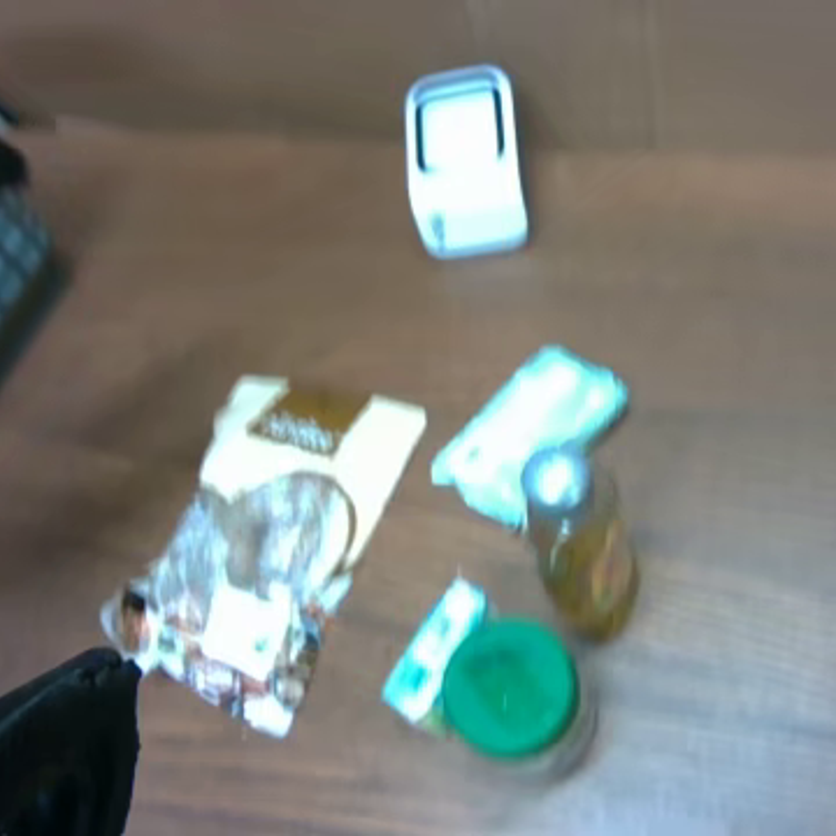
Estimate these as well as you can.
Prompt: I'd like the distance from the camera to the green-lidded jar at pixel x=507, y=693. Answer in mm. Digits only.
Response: 361

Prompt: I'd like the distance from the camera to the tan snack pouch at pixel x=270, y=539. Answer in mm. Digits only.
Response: 498

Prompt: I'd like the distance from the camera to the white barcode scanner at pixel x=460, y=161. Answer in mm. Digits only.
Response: 595

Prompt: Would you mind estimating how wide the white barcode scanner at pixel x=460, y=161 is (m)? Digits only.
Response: 0.094

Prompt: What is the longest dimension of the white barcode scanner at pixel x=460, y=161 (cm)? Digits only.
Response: 15.2

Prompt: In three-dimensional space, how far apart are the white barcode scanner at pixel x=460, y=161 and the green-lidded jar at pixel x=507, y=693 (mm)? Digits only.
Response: 409

